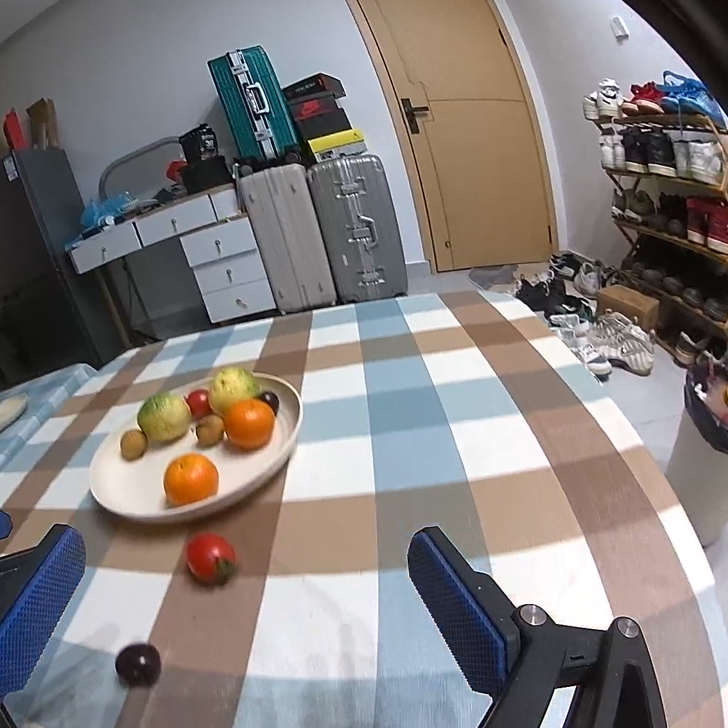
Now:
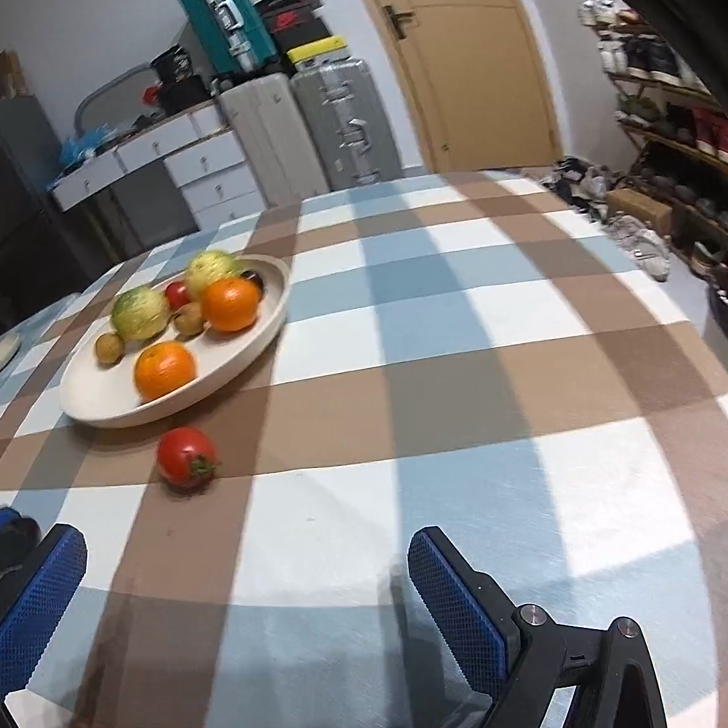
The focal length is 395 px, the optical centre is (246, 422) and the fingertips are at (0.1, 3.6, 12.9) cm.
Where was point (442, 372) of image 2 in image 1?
[422, 499]
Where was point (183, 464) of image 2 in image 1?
[212, 566]
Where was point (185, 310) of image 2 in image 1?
[208, 422]
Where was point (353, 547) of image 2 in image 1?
[344, 637]
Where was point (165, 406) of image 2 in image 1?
[193, 513]
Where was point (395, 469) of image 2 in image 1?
[379, 579]
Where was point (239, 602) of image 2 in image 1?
[253, 674]
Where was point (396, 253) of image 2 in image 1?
[394, 382]
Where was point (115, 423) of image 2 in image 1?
[145, 519]
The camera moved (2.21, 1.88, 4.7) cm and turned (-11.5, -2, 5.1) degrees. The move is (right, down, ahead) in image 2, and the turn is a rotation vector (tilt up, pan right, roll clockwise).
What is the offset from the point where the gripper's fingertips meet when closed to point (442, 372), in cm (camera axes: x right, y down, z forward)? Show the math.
In image 1: (422, 499)
Lens distortion: too large to triangulate
Depth by eye ~ 18.5 cm
Right of the camera ~ 10.1 cm
Down from the camera ~ -2.6 cm
From the fingertips = (right, down, depth) - fingertips = (10.1, -2.6, 18.5) - (0.1, 3.6, 12.9) = (10.0, -6.2, 5.6) cm
Between the fingers? no
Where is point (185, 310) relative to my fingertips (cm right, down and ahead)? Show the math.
In image 1: (208, 422)
Lens distortion: too large to triangulate
Depth by eye ~ 29.2 cm
Right of the camera ~ -4.7 cm
Down from the camera ~ -8.6 cm
From the fingertips = (right, down, depth) - fingertips = (-4.7, -8.6, 29.2) - (0.1, 3.6, 12.9) = (-4.8, -12.2, 16.3) cm
Between the fingers? no
